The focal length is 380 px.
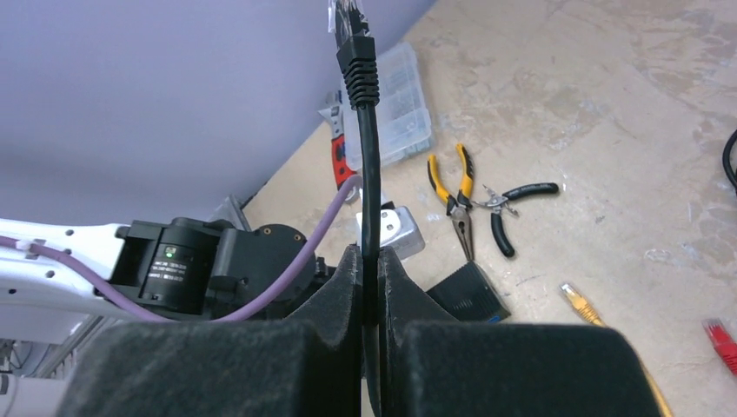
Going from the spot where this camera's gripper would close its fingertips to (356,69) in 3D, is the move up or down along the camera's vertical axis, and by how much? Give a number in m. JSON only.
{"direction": "up", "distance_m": 0.075}

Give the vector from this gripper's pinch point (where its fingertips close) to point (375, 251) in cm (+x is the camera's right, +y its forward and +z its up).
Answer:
(0.2, -1.8, 1.3)

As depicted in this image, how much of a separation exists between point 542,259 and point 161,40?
1.949ft

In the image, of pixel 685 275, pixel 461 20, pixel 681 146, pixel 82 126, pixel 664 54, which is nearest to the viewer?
pixel 685 275

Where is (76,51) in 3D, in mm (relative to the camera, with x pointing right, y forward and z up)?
(-402, 500, 218)

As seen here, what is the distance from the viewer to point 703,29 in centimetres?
41.8

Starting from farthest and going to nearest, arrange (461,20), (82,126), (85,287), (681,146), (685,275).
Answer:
1. (461,20)
2. (82,126)
3. (681,146)
4. (685,275)
5. (85,287)

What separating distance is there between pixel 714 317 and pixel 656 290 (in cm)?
4.3

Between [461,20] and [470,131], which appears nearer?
[470,131]

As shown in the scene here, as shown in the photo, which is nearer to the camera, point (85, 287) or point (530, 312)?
point (85, 287)

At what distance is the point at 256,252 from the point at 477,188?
12.35 inches

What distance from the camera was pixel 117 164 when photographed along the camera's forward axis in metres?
0.611

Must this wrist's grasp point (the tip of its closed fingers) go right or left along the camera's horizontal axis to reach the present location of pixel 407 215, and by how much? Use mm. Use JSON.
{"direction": "right", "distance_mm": 28}

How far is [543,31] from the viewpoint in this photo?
0.531m

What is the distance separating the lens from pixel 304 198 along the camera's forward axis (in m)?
0.657

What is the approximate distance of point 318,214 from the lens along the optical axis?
620 millimetres

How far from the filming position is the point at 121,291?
0.911ft

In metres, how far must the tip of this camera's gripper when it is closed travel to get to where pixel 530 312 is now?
0.305

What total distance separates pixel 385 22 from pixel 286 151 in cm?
31.4

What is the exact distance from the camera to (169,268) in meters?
0.289

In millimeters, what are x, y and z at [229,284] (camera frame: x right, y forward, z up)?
(-101, 260, -49)

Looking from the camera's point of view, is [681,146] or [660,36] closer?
[681,146]

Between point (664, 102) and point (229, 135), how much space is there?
644mm

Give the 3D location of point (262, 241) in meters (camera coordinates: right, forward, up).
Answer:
(-0.080, 0.267, -0.020)

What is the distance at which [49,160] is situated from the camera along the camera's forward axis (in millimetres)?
557

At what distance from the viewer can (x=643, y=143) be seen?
1.320 feet
